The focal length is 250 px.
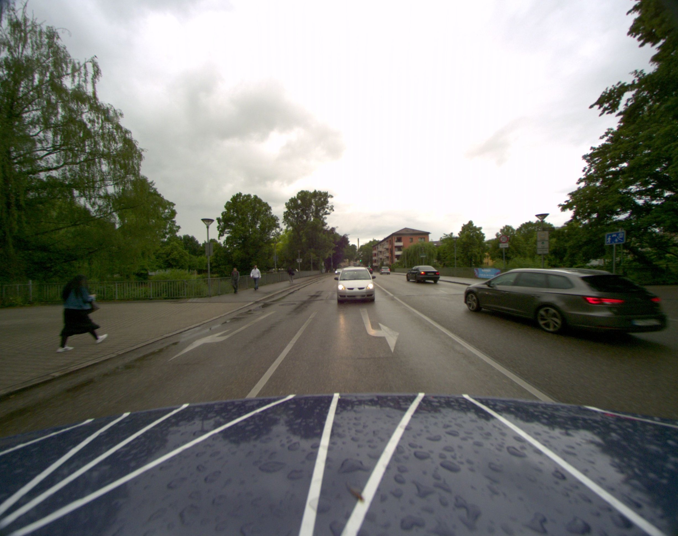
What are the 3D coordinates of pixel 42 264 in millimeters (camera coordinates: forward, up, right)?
(17807, 286, -21274)

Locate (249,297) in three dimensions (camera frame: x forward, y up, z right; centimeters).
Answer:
(1416, -167, -509)

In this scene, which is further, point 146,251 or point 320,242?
point 320,242

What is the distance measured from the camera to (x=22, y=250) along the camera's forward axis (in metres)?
16.9

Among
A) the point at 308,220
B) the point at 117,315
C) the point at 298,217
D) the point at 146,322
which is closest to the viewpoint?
the point at 146,322

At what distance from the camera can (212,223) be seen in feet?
46.4

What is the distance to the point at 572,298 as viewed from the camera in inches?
205

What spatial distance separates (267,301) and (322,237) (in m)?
49.6

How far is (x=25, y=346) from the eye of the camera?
5.72m

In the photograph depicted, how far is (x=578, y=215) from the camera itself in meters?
19.1

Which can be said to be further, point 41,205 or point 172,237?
point 172,237

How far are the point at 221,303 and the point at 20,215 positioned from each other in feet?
44.6

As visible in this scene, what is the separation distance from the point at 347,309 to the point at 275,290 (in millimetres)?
8245

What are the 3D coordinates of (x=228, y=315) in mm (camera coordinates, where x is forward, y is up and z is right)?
(9425, -1785, -4168)

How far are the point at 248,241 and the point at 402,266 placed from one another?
4058 centimetres

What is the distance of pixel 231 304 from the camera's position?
11.9 meters

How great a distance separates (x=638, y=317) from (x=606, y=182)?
2063 centimetres

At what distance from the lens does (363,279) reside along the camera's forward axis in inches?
479

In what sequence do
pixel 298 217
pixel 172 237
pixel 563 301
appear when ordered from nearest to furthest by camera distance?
pixel 563 301, pixel 298 217, pixel 172 237

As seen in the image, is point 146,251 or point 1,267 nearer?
point 1,267

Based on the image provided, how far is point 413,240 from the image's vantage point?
258 feet

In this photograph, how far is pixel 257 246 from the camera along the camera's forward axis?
5835 centimetres

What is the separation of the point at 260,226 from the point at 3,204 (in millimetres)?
53551
